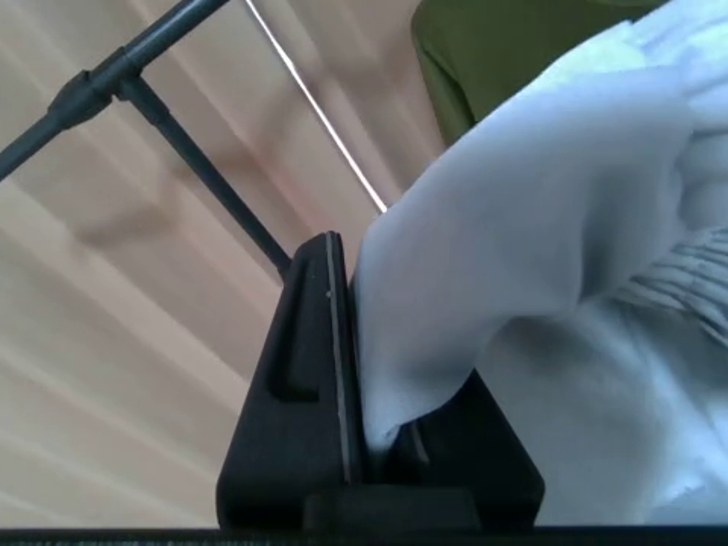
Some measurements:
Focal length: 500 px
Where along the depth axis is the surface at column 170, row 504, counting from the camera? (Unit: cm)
102.7 cm
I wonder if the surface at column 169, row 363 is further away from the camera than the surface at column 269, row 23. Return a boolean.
true
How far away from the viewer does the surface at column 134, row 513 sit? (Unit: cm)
100.8 cm
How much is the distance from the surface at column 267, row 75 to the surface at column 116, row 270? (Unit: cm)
35.4 cm
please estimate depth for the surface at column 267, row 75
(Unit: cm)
60.4 cm
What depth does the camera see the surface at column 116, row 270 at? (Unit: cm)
68.8 cm
